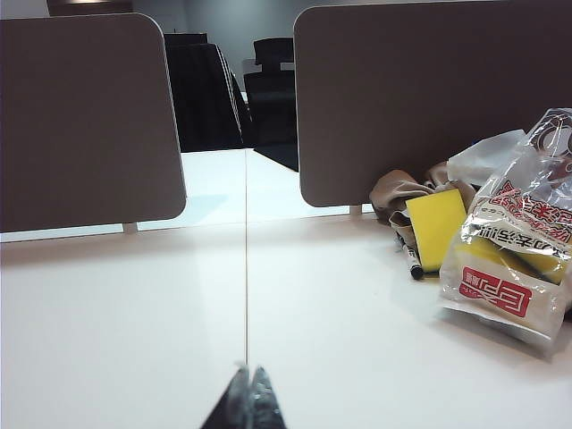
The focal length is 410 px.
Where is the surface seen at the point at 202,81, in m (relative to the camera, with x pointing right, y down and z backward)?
(-0.600, -0.890, -2.757)

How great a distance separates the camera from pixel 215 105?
2.812 m

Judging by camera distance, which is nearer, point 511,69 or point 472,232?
point 472,232

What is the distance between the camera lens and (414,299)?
47.4cm

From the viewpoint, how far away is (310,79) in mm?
652

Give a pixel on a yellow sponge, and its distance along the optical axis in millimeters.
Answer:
[437,229], 531 millimeters

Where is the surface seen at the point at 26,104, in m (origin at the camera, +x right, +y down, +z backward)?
(-0.392, -0.162, -0.603)

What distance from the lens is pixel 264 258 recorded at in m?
0.597

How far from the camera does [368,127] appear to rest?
2.242 feet

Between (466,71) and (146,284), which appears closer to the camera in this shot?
(146,284)

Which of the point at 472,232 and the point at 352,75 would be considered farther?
the point at 352,75

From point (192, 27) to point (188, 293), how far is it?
18.434ft

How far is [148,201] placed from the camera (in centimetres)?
68.2

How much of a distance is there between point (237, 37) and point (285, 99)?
291.5 centimetres

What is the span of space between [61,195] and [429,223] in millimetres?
567

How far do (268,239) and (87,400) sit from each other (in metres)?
0.366

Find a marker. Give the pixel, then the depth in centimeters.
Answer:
[411,260], 54.2 centimeters

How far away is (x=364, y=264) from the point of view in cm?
56.4

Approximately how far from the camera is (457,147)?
70.4 centimetres
